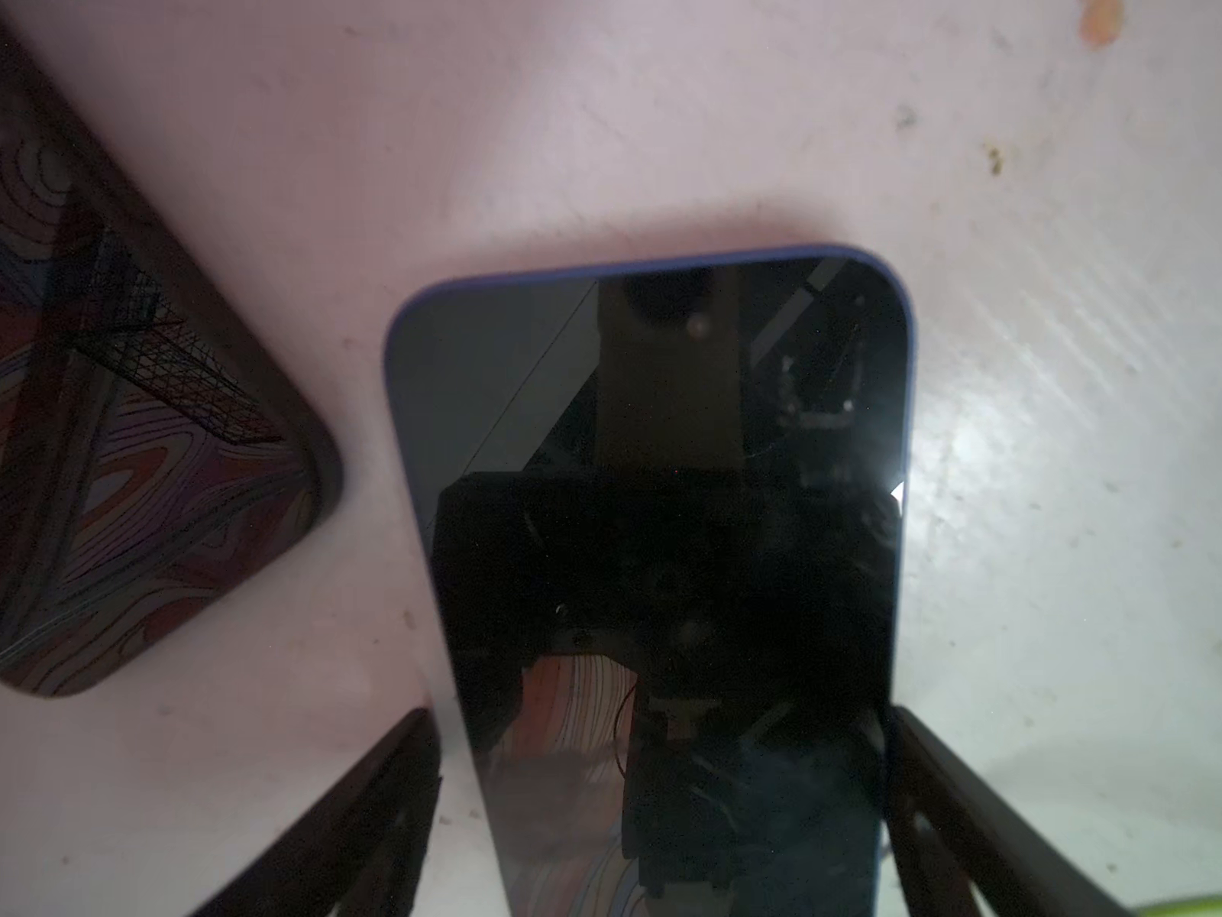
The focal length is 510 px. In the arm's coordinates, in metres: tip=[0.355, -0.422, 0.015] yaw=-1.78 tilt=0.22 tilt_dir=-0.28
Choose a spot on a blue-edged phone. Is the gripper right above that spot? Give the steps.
Blue-edged phone: at (650, 476)
Where the gripper would land: (655, 740)
Gap right in the image: about 0.000 m
Gap up in the image: about 0.050 m
Image right, in the arm's axes = (cos(yaw), sin(yaw)) = (cos(-1.78), sin(-1.78)) = (-0.208, -0.978)
Image up, in the arm's axes = (-sin(yaw), cos(yaw)) = (0.978, -0.208)
Move = gap right * image right + gap up * image up = 0.000 * (-0.208, -0.978) + 0.050 * (0.978, -0.208) = (0.049, -0.010) m
Goal = tip + move = (0.355, -0.422) + (0.049, -0.010) = (0.404, -0.432) m
Distance to move = sqrt(0.049^2 + (-0.010)^2) = 0.050 m
Lined up (within 0.02 m)? 0.050 >= 0.02, so no
